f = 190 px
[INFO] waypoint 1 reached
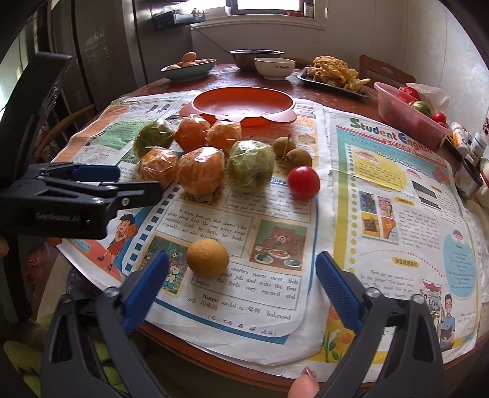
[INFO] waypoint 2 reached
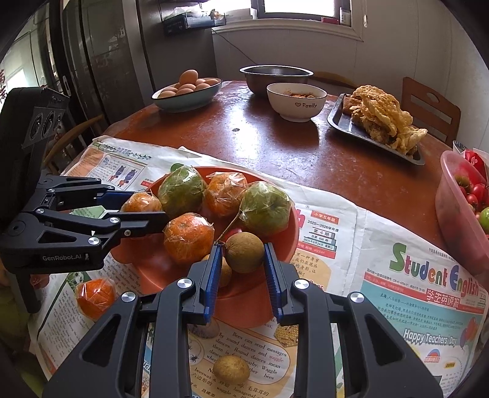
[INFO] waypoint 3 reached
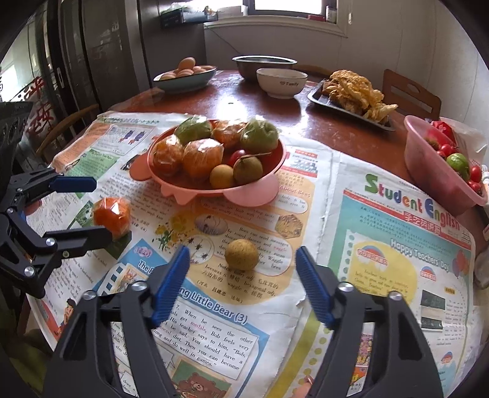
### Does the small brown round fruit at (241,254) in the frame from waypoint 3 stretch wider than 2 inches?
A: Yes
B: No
B

